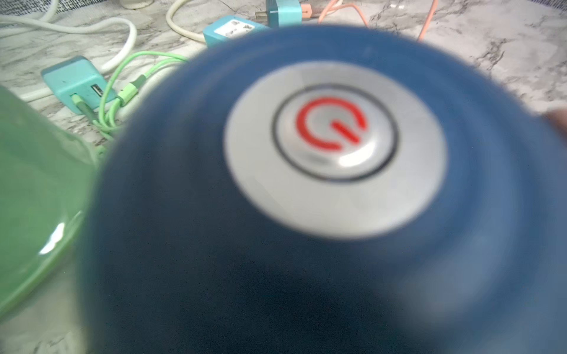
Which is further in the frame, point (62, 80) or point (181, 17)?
point (181, 17)

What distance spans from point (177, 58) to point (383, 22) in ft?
0.87

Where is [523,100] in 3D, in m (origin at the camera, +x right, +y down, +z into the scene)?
(0.232, -0.075, 0.196)

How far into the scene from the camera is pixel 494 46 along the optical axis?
0.792 feet

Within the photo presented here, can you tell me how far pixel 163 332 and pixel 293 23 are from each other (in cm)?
32.2

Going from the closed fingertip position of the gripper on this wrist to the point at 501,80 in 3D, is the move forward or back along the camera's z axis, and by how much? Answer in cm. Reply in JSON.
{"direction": "forward", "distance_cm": 11.6}

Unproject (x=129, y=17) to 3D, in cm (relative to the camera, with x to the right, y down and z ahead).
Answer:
(-21.6, -20.6, 26.6)

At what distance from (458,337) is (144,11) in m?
0.43

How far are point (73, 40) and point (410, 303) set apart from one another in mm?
399

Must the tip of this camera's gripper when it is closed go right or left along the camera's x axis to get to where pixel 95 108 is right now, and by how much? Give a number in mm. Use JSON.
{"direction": "left", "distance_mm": 185}

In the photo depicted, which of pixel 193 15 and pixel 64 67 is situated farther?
pixel 193 15

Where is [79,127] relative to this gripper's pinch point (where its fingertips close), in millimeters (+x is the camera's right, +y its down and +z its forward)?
(-181, -93, 75)

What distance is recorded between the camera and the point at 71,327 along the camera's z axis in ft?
0.34

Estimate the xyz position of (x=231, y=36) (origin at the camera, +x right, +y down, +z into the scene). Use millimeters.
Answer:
(-60, -139, 203)

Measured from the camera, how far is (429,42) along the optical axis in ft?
0.80

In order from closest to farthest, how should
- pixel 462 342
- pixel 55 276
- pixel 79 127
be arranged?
1. pixel 462 342
2. pixel 55 276
3. pixel 79 127

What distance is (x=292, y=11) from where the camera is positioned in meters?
0.26

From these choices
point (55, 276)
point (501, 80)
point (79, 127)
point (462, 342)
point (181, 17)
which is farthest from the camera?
point (181, 17)

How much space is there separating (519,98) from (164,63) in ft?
1.21

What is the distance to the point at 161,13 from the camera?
0.28 m

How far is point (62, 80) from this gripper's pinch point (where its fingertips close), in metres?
0.25

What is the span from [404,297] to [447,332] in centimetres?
1.4

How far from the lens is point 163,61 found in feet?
0.71

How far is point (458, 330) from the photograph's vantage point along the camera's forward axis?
6.7 cm

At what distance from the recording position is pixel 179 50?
228 millimetres

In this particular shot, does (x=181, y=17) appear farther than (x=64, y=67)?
Yes

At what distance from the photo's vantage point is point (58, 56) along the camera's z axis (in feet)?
0.72
